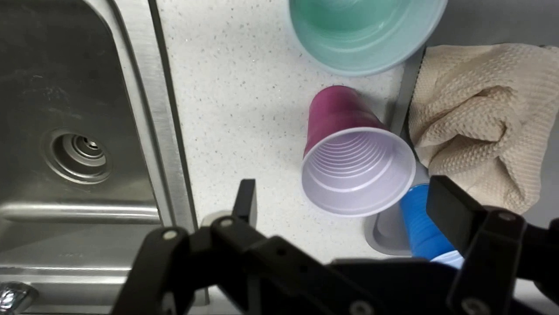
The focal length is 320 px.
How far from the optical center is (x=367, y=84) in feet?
1.10

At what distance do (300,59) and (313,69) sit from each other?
0.02m

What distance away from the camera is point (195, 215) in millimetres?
448

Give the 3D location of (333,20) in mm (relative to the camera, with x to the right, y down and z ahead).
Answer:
(47, -125, 291)

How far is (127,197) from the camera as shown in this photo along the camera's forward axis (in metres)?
0.52

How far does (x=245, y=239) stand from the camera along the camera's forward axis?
0.11 metres

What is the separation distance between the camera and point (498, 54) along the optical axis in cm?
28.7

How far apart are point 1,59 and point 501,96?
0.51 meters

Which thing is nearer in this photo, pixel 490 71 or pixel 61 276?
pixel 490 71

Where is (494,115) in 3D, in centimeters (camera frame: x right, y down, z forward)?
(18.3, -3.6, 27.5)

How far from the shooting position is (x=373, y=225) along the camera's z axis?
0.45 metres

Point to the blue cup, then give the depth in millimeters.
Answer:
[421,223], 363 millimeters

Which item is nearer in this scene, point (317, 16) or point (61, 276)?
point (317, 16)

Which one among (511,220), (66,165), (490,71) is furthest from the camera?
(66,165)

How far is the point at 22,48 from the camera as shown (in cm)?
34.1

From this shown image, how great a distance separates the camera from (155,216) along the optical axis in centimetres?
52.9

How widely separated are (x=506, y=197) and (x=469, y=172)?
72 mm

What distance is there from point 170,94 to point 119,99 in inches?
3.03
